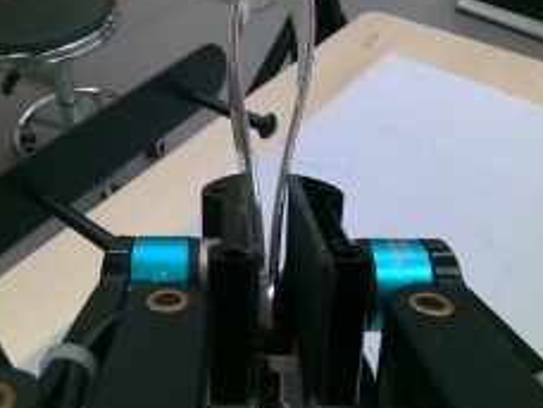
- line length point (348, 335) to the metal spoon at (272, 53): 137.1 centimeters
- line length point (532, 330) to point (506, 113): 23.4 centimeters
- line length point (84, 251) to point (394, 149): 27.1 centimeters
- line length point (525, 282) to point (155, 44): 168.9 centimeters
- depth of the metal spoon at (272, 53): 138.1 centimeters
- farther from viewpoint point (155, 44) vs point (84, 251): Point (155, 44)
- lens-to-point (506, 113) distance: 50.0 centimeters
